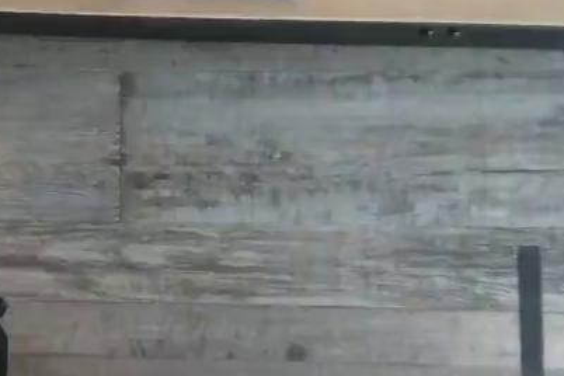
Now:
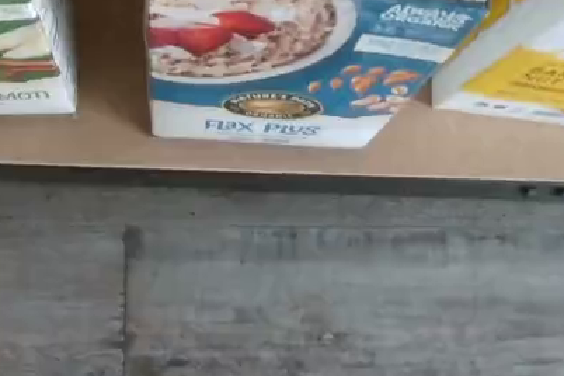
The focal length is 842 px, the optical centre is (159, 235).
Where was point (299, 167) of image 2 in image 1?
[250, 13]
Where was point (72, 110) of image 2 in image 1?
out of view
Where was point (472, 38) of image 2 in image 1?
out of view
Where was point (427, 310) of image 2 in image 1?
[354, 134]
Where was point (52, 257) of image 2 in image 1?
[64, 96]
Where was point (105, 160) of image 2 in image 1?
[103, 8]
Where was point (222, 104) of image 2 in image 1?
out of view
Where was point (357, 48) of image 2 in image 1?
out of view
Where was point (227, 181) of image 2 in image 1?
[199, 31]
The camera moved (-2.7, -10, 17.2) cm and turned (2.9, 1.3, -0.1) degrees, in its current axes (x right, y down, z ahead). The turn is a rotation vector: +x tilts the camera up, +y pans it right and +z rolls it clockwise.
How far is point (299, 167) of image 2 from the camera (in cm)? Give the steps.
Match in image 1: (250, 13)
Lens distortion: small
Corrected for the turn = (250, 13) rotated by (-2.9, -1.3, 0.1) degrees = (230, 59)
Shift in y = 59 − 167 = -108 px
Pixels from centre = 59 − 235 = -176 px
Depth = (focal length × move down − pixels from centre × move ahead) ÷ shift = (842 × (-10) − (-176) × 17.2) ÷ (-108) = (-8420 − (-3027.2)) ÷ (-108) = -5392.8 ÷ (-108) = 49.9 cm
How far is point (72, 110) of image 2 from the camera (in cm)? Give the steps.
Match in image 1: out of view, so can't triangulate
Depth ≈ 49.7 cm
